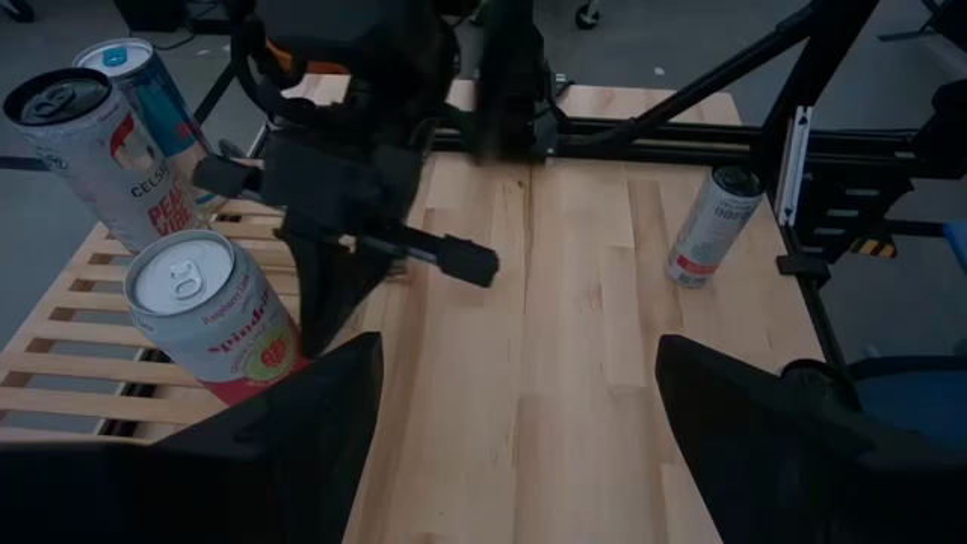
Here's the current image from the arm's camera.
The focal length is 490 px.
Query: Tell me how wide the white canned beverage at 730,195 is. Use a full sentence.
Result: The white canned beverage at 730,195 has a width of 5.4 cm.
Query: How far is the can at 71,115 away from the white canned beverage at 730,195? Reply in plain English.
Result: Straight-line distance, the can at 71,115 to the white canned beverage at 730,195: 50.4 cm.
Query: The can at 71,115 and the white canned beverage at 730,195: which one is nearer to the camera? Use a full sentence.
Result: In the depth comparison of the can at 71,115 and the white canned beverage at 730,195, the closer one is the can.
